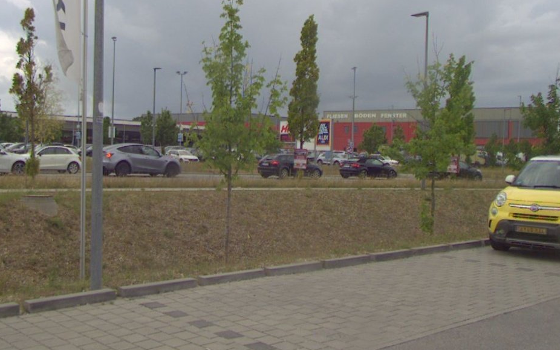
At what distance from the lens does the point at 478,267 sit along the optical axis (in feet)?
29.8

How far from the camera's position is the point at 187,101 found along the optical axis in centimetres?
1250

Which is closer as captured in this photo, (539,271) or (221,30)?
(539,271)

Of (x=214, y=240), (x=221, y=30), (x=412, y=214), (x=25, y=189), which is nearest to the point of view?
(x=221, y=30)

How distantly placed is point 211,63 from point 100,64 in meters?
6.54

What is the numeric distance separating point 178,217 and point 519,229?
8.13 metres

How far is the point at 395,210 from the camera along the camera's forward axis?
871 inches

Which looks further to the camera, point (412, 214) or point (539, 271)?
point (412, 214)

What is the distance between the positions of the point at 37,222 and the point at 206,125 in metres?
4.20

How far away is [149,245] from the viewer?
45.1 feet

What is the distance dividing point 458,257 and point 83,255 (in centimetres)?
731

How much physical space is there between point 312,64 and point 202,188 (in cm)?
1085

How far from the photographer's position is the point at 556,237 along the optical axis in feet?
33.8

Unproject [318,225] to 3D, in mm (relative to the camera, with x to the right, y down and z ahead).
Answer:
(1104, 1456, 18752)

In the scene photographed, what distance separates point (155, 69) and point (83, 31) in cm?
3279

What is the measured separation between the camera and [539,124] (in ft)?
76.9

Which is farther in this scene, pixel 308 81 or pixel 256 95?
pixel 308 81

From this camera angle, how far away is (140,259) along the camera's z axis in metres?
13.1

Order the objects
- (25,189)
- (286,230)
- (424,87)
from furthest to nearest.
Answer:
(424,87), (286,230), (25,189)

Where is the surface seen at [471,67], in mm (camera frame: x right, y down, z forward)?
(9935, -5510, 33724)

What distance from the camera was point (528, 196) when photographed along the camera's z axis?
34.8 ft

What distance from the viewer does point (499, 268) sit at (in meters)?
9.14

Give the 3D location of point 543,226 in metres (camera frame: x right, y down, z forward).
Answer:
(4.07, 0.77, 10.26)
